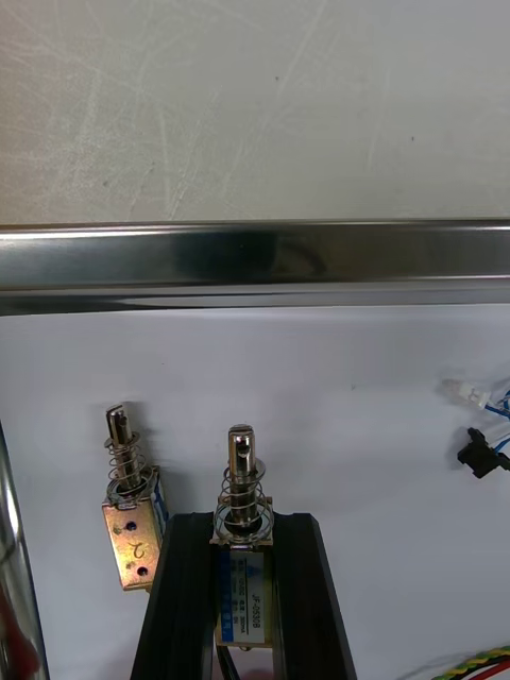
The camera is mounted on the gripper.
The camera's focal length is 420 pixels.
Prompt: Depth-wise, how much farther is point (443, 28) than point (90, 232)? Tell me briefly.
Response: 0.9 inches behind.

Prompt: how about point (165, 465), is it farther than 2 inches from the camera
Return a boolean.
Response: True

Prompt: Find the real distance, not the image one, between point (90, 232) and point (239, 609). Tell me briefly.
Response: Roughly 3.4 inches in a straight line.

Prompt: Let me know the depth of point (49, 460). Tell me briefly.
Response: Roughly 4.8 inches from the viewpoint.

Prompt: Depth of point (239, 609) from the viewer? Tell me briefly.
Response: Point (239, 609) sits about 3.7 inches away.

